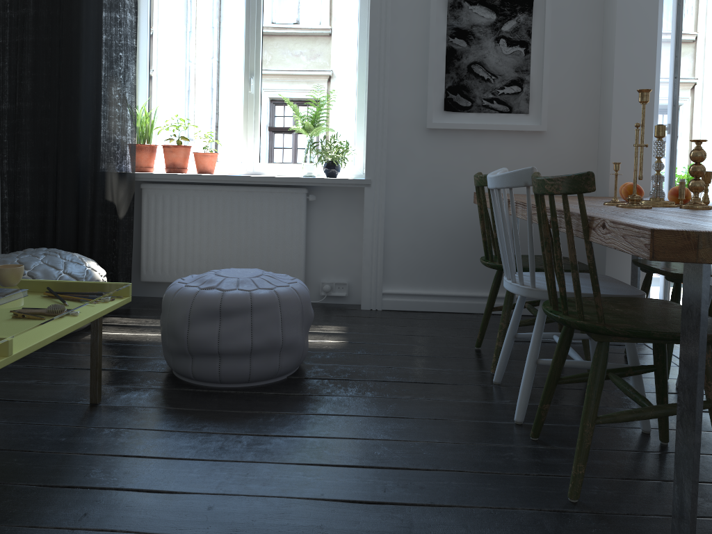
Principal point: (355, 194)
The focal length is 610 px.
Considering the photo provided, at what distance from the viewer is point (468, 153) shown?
3.58 metres

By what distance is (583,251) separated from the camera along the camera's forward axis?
11.7 ft

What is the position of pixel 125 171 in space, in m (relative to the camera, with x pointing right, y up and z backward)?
(-1.31, 0.13, -3.49)

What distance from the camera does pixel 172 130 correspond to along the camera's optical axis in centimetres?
385

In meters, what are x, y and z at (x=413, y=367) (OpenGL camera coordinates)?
(0.24, -0.72, -2.56)

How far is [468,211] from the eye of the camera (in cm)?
359

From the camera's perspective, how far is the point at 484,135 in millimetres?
3568

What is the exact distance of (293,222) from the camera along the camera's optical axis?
3651 mm

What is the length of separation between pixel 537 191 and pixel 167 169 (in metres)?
2.72

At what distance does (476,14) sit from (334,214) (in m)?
1.44

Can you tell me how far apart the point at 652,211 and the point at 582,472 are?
82 centimetres

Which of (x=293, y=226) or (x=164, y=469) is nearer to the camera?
(x=164, y=469)

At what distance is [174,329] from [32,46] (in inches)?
85.6

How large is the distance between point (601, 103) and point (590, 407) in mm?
2376

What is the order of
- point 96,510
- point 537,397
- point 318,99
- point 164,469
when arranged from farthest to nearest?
point 318,99 > point 537,397 > point 164,469 > point 96,510

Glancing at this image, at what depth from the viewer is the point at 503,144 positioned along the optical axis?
3565mm

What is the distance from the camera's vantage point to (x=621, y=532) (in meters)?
1.41

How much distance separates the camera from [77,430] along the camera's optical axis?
6.10ft

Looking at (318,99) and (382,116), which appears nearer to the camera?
(382,116)

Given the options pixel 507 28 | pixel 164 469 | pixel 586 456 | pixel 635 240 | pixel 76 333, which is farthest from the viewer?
pixel 507 28

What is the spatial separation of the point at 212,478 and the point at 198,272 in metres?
2.18

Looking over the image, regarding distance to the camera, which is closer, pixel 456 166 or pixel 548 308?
pixel 548 308

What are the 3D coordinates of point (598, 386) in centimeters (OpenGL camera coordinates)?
(61, -49, -155)
